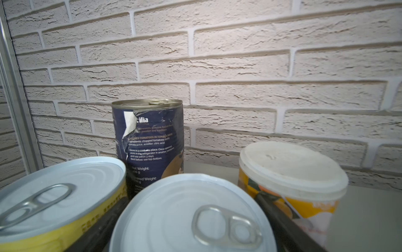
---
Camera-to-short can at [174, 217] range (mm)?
72 mm.

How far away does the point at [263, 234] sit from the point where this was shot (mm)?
The depth is 66 mm.

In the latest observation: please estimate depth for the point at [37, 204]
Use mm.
I'd estimate 83 mm.

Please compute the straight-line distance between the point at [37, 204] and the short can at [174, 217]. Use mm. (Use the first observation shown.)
Around 82 mm.

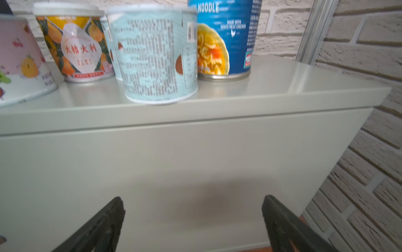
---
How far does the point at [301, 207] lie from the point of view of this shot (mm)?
I'd estimate 251 mm.

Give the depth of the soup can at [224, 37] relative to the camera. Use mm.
Its depth is about 133 mm.

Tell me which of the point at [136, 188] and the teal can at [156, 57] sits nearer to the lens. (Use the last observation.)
Going with the teal can at [156, 57].

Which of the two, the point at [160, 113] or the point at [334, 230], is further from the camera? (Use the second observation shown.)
The point at [334, 230] is the farther one.

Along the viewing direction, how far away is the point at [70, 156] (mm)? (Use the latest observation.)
Roughly 139 mm from the viewpoint.

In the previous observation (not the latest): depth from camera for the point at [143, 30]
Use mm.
Its depth is about 306 mm.

